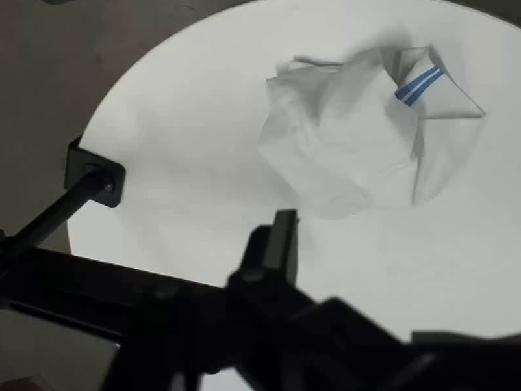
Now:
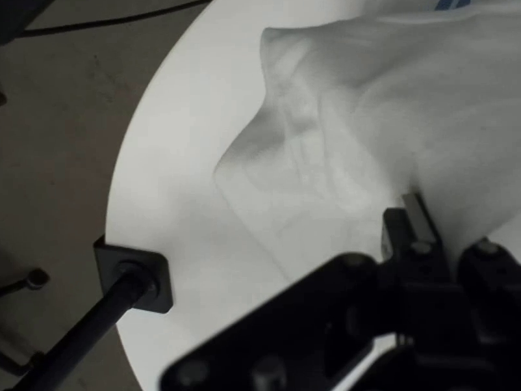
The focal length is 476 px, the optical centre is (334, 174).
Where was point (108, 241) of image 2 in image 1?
[81, 146]
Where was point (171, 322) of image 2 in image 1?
[116, 215]
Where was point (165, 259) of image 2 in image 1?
[124, 169]
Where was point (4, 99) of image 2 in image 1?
out of view
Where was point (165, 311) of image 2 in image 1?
[113, 206]
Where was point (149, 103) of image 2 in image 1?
[147, 61]
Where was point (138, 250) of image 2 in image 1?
[104, 158]
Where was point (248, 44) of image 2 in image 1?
[233, 49]
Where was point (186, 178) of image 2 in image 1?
[159, 119]
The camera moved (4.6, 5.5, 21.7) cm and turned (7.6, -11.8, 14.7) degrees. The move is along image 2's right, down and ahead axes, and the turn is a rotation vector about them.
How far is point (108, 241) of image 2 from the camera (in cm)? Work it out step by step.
In image 1: (81, 146)
Lens distortion: small
With the camera's turn undone = (81, 146) rotated by (-7.6, 11.8, -14.7) degrees = (202, 257)
Parallax in x = 202 - 108 = 94 px
Pixels from centre = 202 - 334 = -132 px
Depth = (focal length * move right - pixels from centre * move ahead) / parallax = (476 * 4.6 - (-132) * 21.7) / 94 = (2189.6 - (-2864.4)) / 94 = 5054 / 94 = 53.8 cm
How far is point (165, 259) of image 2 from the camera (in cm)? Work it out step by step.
In image 1: (124, 169)
Lens distortion: small
With the camera's turn undone = (124, 169) rotated by (-7.6, 11.8, -14.7) degrees = (243, 269)
Parallax in x = 243 - 165 = 78 px
Pixels from centre = 243 - 334 = -91 px
Depth = (focal length * move right - pixels from centre * move ahead) / parallax = (476 * 4.6 - (-91) * 21.7) / 78 = (2189.6 - (-1974.7)) / 78 = 4164.3 / 78 = 53.4 cm
